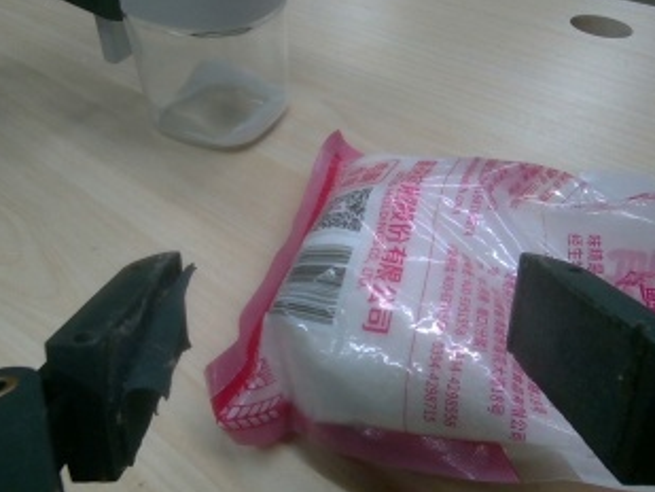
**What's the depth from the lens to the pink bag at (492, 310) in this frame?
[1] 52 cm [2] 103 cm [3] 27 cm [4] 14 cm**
[4]

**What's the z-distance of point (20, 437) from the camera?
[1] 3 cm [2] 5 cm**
[2]

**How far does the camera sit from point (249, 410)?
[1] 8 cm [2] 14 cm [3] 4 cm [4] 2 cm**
[2]

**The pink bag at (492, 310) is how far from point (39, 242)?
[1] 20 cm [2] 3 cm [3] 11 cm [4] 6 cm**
[1]

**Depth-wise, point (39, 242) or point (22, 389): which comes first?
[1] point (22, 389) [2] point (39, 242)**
[1]

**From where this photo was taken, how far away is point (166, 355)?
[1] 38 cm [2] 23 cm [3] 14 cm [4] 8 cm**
[4]

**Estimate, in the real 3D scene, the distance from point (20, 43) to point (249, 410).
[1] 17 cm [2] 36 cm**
[2]

